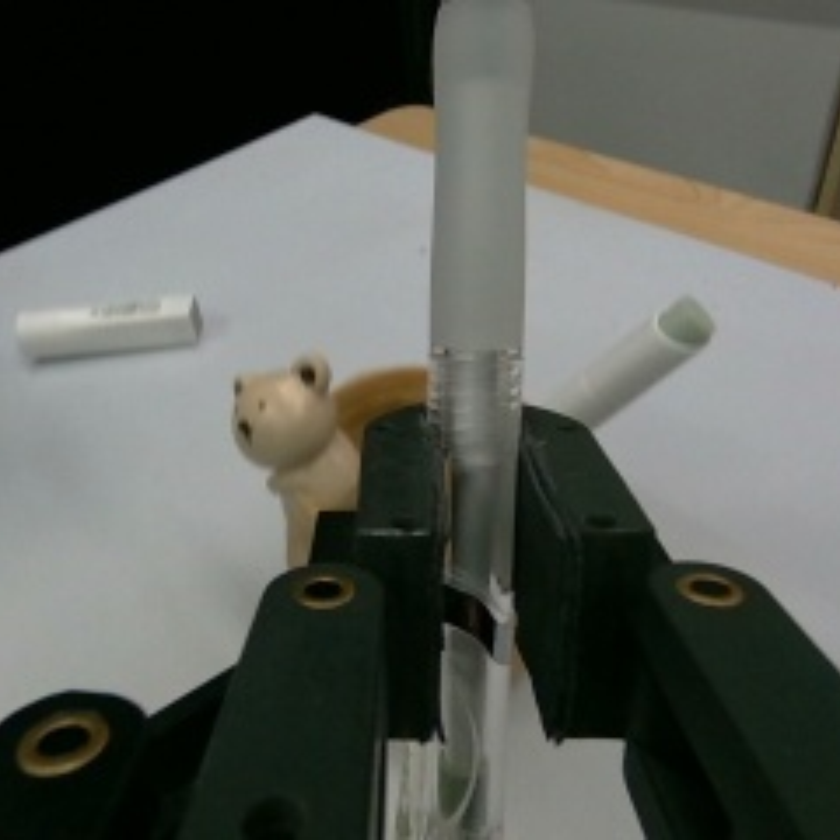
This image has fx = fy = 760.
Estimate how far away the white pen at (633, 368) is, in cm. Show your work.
True size ≈ 1.2 cm
Edges: (617, 345), (650, 390)
Apparent size = √((650 − 617)² + (390 − 345)²) = 56 px
Distance = focal length × true size ÷ apparent size = 760 × 1.2 ÷ 56 = 16.3 cm
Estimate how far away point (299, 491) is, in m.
0.19
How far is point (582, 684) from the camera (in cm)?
7.7
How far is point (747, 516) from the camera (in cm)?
26.7
